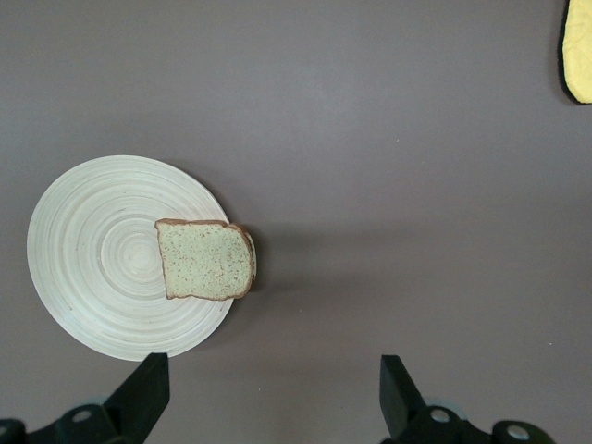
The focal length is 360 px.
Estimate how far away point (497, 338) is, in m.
0.55
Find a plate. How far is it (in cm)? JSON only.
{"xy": [95, 265], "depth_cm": 53.4}
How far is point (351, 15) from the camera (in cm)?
46.6
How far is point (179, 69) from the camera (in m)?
0.48
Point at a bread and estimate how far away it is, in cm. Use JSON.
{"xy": [208, 254], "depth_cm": 48.2}
